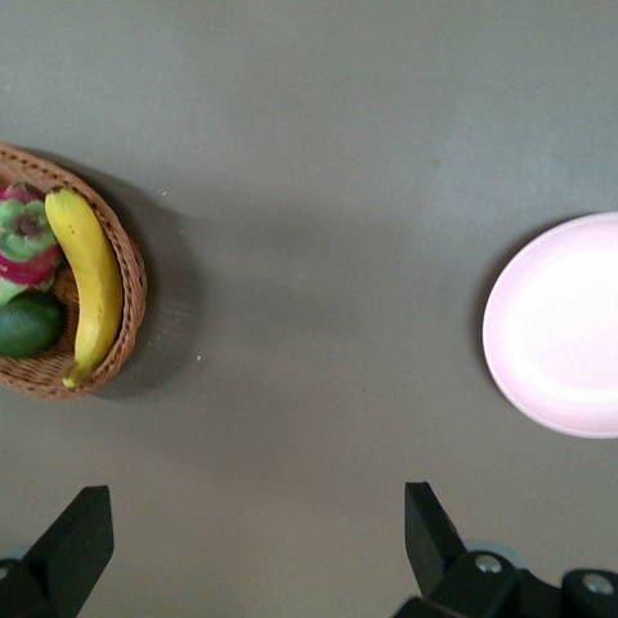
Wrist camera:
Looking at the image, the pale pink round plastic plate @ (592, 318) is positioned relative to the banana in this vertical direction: down.
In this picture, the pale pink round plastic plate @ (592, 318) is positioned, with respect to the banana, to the right.
